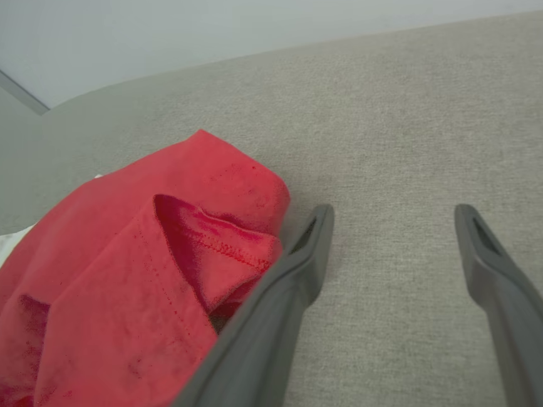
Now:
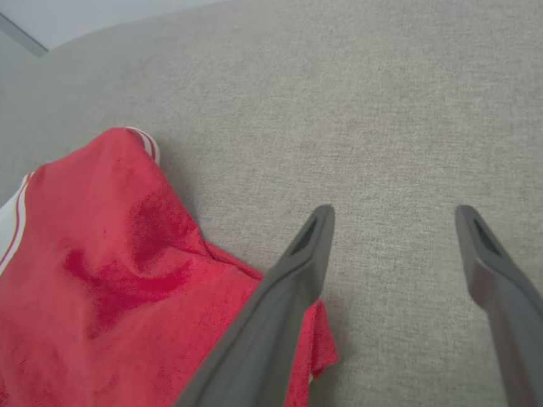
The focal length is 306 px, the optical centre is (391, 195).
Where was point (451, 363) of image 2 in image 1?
[473, 358]
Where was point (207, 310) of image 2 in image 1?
hidden
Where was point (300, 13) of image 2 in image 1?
[306, 68]
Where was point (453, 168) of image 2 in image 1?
[456, 190]
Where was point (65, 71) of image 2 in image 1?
[75, 123]
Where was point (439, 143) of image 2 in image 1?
[441, 170]
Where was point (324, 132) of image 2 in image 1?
[338, 167]
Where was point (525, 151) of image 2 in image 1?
[515, 173]
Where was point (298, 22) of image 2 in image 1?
[304, 76]
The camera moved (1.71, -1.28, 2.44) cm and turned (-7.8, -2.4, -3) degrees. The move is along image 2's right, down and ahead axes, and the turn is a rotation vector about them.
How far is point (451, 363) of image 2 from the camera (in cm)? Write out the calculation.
In image 1: (473, 358)
Lens distortion: small
Without the rotation = (473, 358) rotated by (7.8, 2.4, 3) degrees = (474, 313)
Shift in y = 313 - 363 = -50 px
Pixels from centre = 313 - 195 = 118 px
Depth = (focal length × move down - pixels from centre × move ahead) / shift = (306 × (-1.28) - 118 × 2.44) / (-50) = (-391.68 - 287.92) / (-50) = -679.6 / (-50) = 13.6 cm
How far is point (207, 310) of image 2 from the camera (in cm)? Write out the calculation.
In image 1: hidden, so can't triangulate
Depth ≈ 15.0 cm
